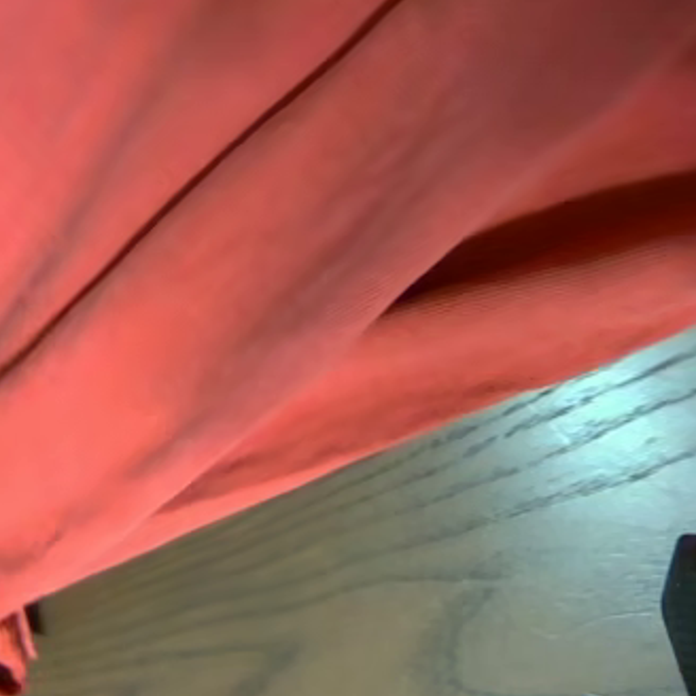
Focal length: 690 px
[INFO] fingertips to the cloth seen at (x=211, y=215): 104 mm.
